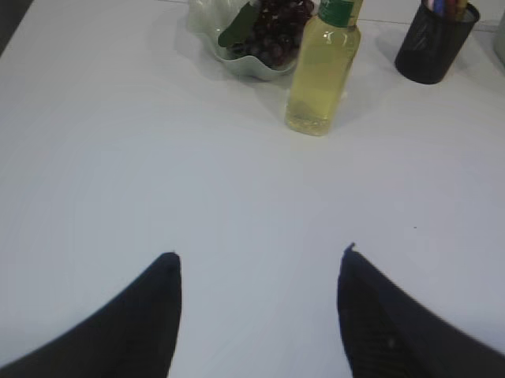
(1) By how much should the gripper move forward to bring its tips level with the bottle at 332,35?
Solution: 318 mm along the approach axis.
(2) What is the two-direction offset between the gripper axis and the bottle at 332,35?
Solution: Move the gripper 76 mm to the right and 64 mm up.
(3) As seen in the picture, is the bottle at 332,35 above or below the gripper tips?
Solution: The bottle at 332,35 appears above the gripper tips in the picture.
